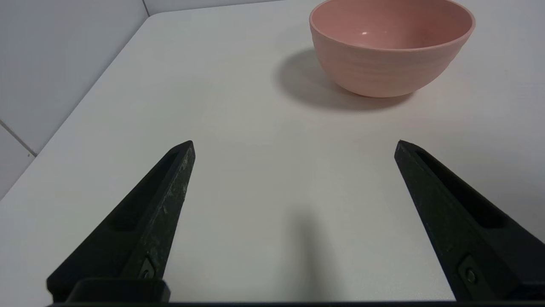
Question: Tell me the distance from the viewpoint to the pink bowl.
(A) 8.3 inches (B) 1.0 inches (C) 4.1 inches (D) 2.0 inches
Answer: A

